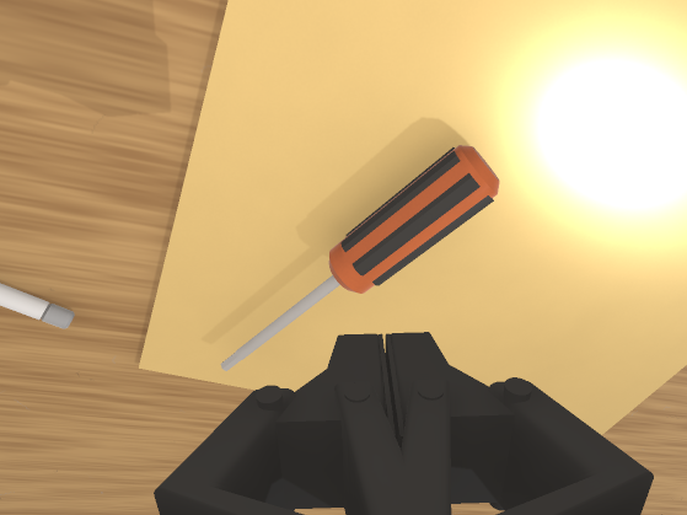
Would the screwdriver near (397, 232) be more than 300 mm from the camera in this shot?
A. Yes
B. No
B
Depth estimate for the point at (168, 184), please.
A. 170 mm
B. 635 mm
C. 329 mm
A
Report the depth value at the point at (66, 137).
A. 158 mm
B. 42 mm
C. 81 mm
A
How far away does the point at (643, 141) sit from the point where this was shot?
A. 169 mm
B. 97 mm
C. 293 mm
A
How far does the point at (645, 300) lie from the point of view of this shot?
A. 67 mm
B. 121 mm
C. 218 mm
C
Is the point at (272, 316) less than 100 mm away from where the picture was taken?
A. No
B. Yes
A
